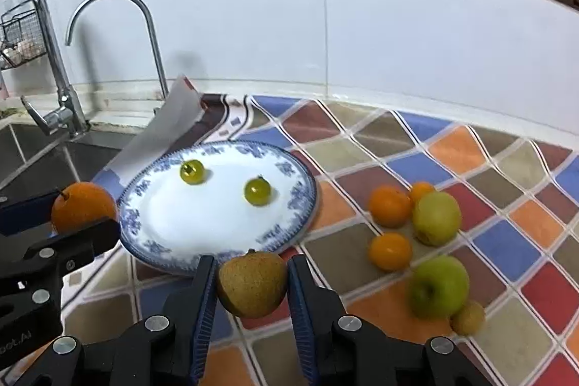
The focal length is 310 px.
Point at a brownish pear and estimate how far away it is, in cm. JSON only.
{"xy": [253, 283], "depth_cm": 10.5}
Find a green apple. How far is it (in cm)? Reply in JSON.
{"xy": [439, 286], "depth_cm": 18.1}
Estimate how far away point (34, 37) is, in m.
0.574
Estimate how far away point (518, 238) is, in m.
0.240
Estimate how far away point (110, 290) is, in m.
0.253
